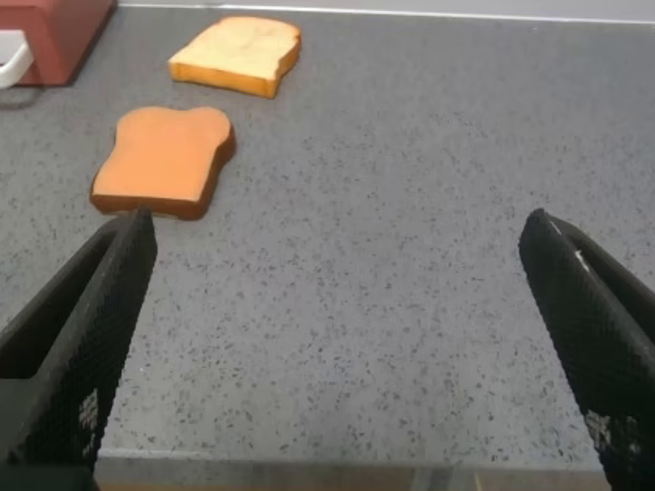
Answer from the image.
Determine the distance from pixel 608,162 to pixel 460,153. In centimeters, please. Round it.
12 centimetres
Please determine whether pixel 565,153 is closer to the camera than pixel 287,471. Write 1 for yes and 0 for no.
0
How far is pixel 608,162 from where the picture was taken? In centimeters, please. Round it.
44 centimetres
How far is pixel 460,153 from where the picture was taken? In centimeters, please. Round it.
44 centimetres
I need to know: is pixel 336,113 nearer the camera than pixel 119,186 is? Write 1 for yes and 0 for no.
0
